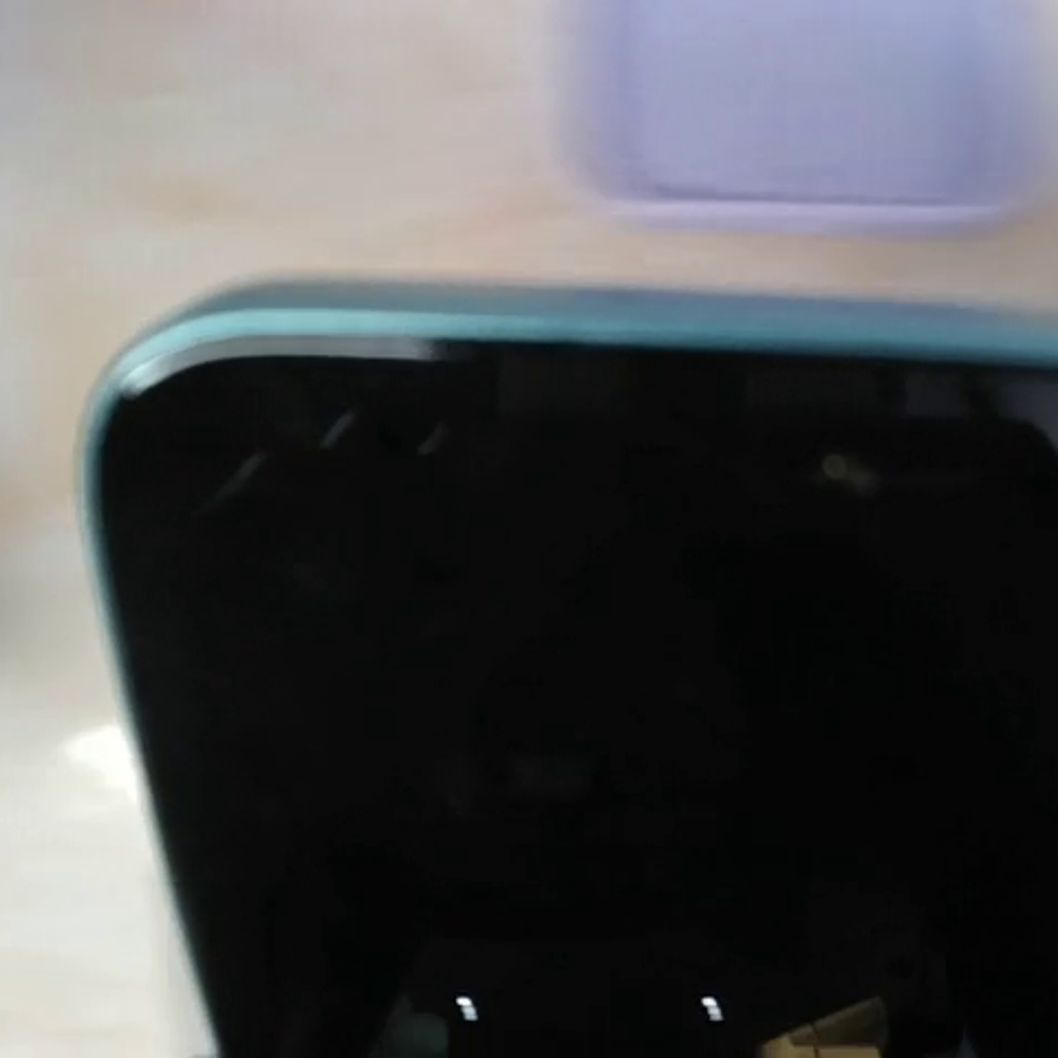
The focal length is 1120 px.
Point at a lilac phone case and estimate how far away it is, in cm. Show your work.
Pixel: (805, 115)
Opposite edges: (580, 115), (1039, 115)
Span in the image = 1039 − 580 = 459 px
Actual span ≈ 7.9 cm
Distance from the camera = focal length × actual span ÷ span in the image = 1120 × 7.9 ÷ 459 = 19.3 cm
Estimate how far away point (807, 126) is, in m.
0.183
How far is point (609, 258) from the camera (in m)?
0.188
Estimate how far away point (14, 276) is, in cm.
20.0
